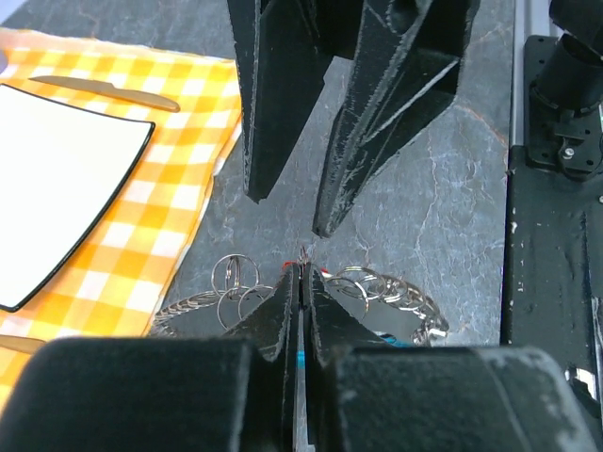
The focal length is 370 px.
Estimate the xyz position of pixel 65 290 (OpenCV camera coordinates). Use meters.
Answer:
(-0.211, 0.055, 0.319)

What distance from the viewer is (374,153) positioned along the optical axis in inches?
5.58

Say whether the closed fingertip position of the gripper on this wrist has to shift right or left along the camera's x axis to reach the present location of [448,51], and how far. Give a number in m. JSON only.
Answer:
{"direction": "right", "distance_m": 0.052}

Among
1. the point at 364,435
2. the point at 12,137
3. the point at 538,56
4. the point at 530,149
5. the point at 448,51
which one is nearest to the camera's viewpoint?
the point at 364,435

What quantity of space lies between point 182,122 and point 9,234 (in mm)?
196

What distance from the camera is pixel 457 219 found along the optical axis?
0.337 metres

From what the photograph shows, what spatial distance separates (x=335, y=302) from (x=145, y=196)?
1.007 ft

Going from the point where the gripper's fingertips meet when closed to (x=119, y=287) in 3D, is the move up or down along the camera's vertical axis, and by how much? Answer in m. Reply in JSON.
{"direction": "down", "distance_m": 0.033}

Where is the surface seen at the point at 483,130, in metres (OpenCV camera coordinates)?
(0.186, -0.101, 0.385)

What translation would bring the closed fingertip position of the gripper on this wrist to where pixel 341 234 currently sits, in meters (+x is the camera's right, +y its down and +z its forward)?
(0.033, -0.012, 0.187)

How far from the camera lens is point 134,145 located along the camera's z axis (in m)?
0.375

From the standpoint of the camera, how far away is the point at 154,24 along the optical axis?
509 millimetres

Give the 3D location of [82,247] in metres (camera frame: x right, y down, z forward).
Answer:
(-0.207, 0.019, 0.338)

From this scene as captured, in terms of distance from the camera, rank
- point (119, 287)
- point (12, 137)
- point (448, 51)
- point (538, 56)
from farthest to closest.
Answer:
point (538, 56)
point (12, 137)
point (119, 287)
point (448, 51)

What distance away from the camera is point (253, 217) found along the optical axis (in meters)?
0.349

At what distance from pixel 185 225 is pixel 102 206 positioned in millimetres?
82

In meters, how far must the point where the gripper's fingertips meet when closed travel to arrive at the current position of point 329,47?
0.100

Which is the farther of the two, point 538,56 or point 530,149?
point 538,56

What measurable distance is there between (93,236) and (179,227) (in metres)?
0.082

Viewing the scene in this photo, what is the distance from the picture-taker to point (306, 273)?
13.8 centimetres

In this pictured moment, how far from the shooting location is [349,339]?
0.080 metres

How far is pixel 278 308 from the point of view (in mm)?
99

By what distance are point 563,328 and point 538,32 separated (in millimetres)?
374

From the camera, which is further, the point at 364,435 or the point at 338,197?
the point at 338,197

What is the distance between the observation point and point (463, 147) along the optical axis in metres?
0.376

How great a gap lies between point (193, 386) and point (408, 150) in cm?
37.6

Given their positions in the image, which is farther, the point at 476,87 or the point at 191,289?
the point at 476,87
